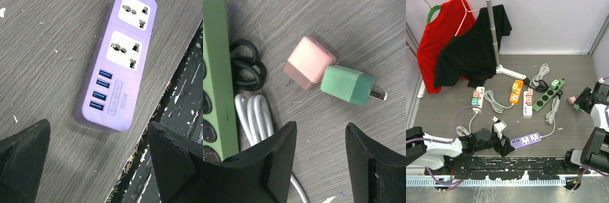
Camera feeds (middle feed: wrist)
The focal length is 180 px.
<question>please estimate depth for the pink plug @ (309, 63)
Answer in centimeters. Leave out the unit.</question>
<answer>18.7</answer>
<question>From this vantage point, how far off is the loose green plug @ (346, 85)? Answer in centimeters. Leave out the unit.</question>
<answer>16.7</answer>
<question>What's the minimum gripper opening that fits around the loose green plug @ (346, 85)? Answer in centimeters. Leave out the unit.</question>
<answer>3.0</answer>
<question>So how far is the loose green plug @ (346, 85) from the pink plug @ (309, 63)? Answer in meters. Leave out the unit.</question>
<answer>0.048</answer>
